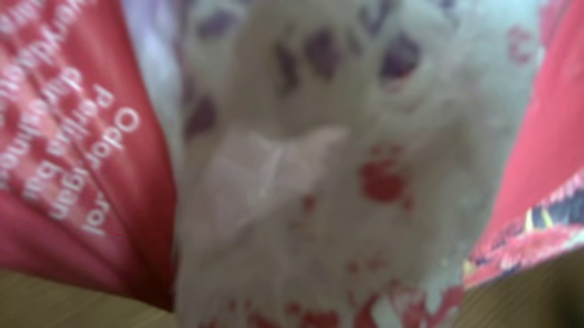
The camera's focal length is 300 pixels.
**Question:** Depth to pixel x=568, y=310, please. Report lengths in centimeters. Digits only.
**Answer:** 42.2

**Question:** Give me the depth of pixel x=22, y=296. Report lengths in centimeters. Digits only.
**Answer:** 36.1

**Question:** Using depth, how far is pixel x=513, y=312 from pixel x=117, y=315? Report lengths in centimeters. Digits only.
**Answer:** 53.1

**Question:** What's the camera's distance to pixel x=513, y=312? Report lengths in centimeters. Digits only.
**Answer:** 41.4

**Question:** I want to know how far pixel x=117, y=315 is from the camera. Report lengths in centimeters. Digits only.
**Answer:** 36.2

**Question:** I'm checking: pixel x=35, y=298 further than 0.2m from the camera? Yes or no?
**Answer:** yes

